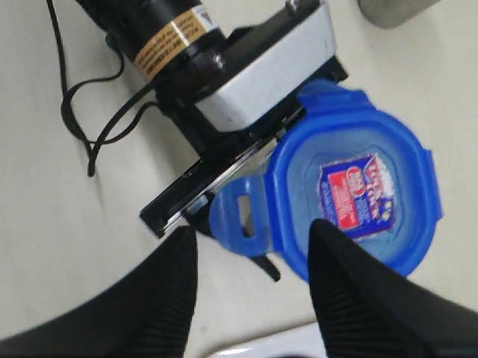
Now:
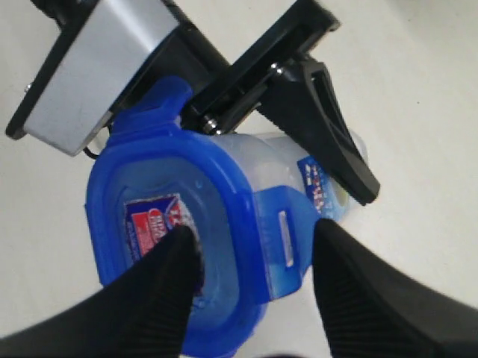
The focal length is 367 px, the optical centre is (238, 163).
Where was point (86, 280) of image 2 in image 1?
[53, 224]
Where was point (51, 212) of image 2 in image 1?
[23, 155]
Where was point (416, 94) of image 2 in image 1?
hidden
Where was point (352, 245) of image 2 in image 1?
on the gripper
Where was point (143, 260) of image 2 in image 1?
on the gripper
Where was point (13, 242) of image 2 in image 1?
out of view
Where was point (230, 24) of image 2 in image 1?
[218, 14]
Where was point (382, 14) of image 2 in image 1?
[341, 39]
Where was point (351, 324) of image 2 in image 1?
on the gripper
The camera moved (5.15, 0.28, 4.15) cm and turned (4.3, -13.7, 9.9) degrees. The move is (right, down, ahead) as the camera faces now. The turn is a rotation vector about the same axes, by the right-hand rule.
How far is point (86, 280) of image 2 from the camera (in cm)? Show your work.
Same point in image 1: (53, 224)
Lens distortion: small
With the camera's turn undone = (53, 224) rotated by (-4.3, 13.7, -9.9) degrees = (165, 268)
Disparity in x = 165 − 86 = 79 px
Pixels from centre = 165 − 238 = -73 px
Depth = (focal length × move right − pixels from centre × move ahead) ÷ disparity = (367 × 5.15 − (-73) × 4.15) ÷ 79 = (1890.05 − (-302.95)) ÷ 79 = 2193 ÷ 79 = 27.8 cm
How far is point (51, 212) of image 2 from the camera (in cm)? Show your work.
Same point in image 1: (23, 155)
Lens distortion: small
With the camera's turn undone = (23, 155) rotated by (-4.3, 13.7, -9.9) degrees = (131, 208)
Disparity in x = 131 − 51 = 80 px
Pixels from centre = 131 − 238 = -107 px
Depth = (focal length × move right − pixels from centre × move ahead) ÷ disparity = (367 × 5.15 − (-107) × 4.15) ÷ 80 = (1890.05 − (-444.05)) ÷ 80 = 2334.1 ÷ 80 = 29.2 cm
